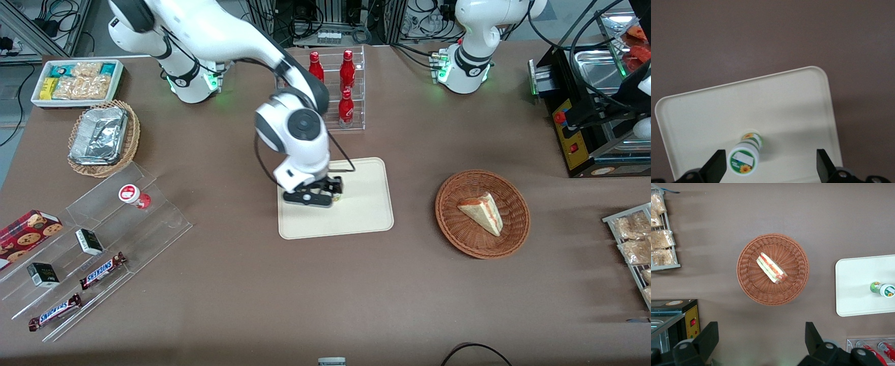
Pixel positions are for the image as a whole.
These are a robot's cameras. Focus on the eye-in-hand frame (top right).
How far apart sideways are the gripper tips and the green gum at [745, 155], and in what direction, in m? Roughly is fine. 0.05 meters to the left
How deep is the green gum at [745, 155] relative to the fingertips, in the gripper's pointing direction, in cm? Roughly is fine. 9 centimeters
